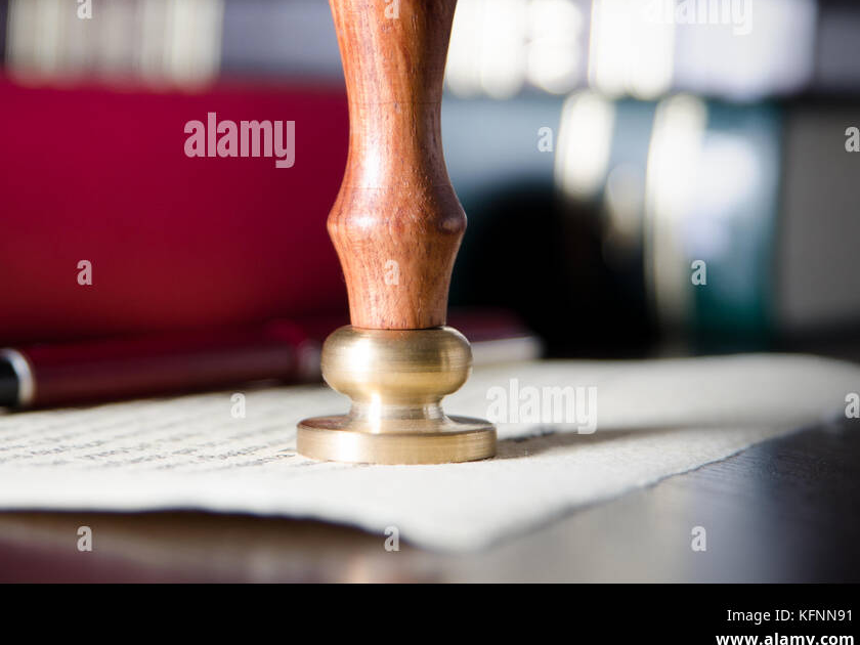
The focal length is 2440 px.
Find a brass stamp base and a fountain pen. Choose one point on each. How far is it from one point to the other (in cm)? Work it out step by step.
Brass stamp base: pixel (397, 399), depth ~ 32.0 cm
Fountain pen: pixel (134, 369), depth ~ 37.5 cm
Gap across the image ~ 3.7 cm
Depth gap = 37.5 - 32.0 = 5.5 cm
Total distance = sqrt(gap across the image**2 + depth gap**2) = sqrt(3.7**2 + 5.5**2) = 6.6 cm
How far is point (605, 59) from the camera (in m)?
0.469
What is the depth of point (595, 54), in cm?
46.9
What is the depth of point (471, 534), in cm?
27.6
